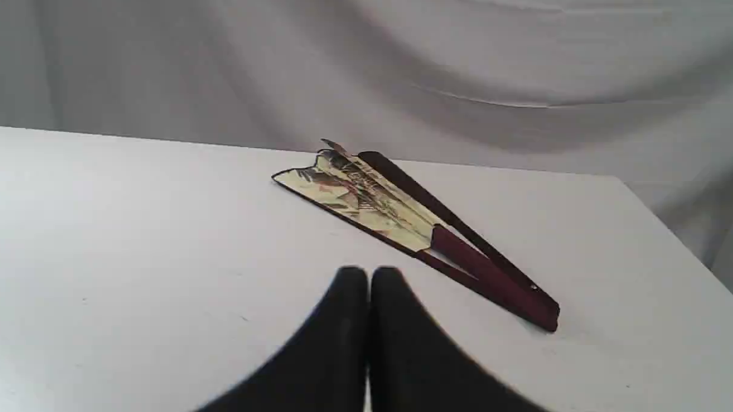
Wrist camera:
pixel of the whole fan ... (412, 224)
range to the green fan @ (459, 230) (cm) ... no green fan in this image
